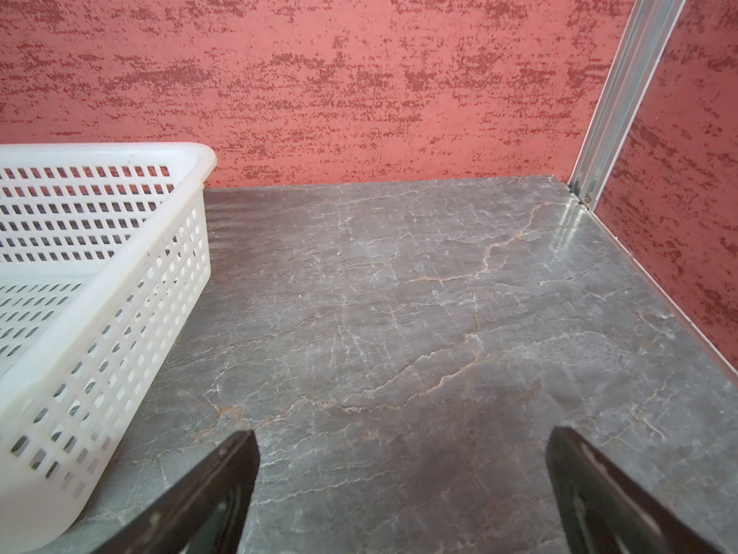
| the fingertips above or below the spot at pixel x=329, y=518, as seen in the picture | above |
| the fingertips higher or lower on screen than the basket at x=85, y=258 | lower |
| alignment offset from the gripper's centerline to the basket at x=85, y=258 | left 29 cm, down 3 cm |
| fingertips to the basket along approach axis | 20 cm |
